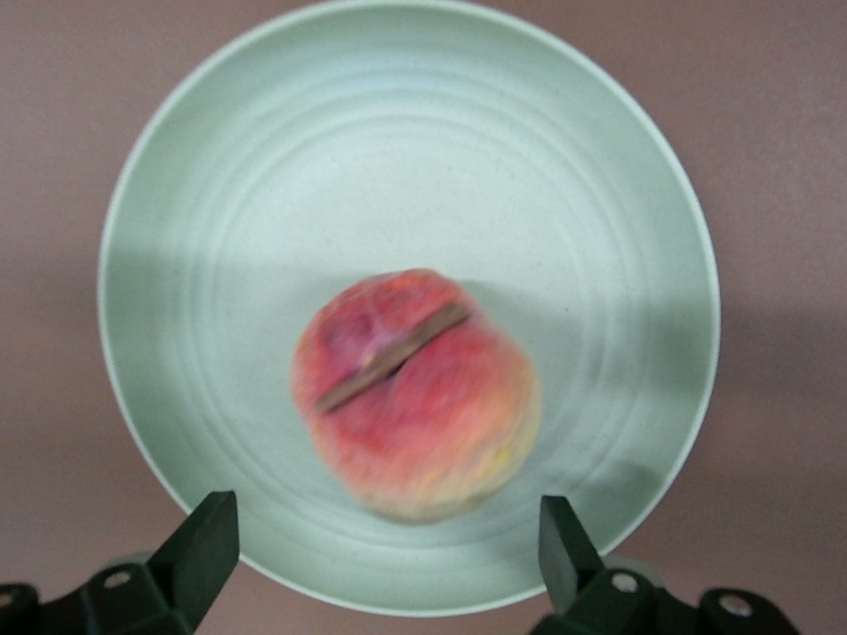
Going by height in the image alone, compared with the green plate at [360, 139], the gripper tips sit lower.
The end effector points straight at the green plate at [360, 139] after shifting 0.014 m to the left and 0.124 m up.
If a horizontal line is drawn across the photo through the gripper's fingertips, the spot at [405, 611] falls below it.
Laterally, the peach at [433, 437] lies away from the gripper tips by 0.013 m to the right.
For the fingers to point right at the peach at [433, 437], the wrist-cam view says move up.
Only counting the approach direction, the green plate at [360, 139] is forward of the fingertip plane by 0.046 m.
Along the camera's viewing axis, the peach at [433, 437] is 0.164 m out.
